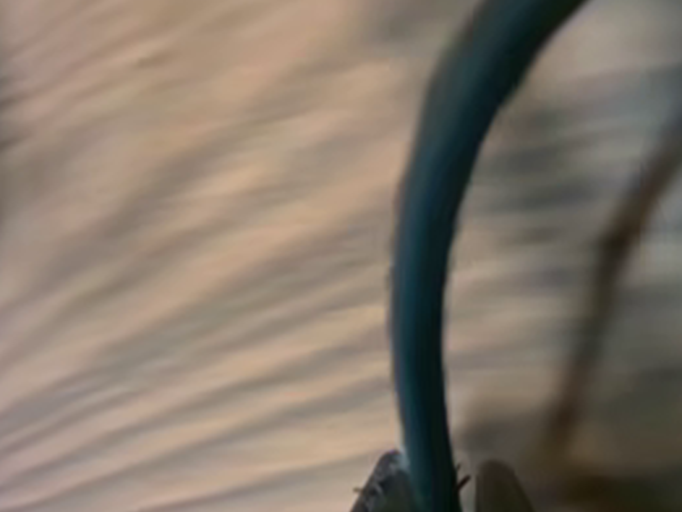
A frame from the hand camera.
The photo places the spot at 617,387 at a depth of 9.5 cm.
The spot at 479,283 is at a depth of 10.7 cm.
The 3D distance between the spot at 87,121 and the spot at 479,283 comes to 8.9 cm.
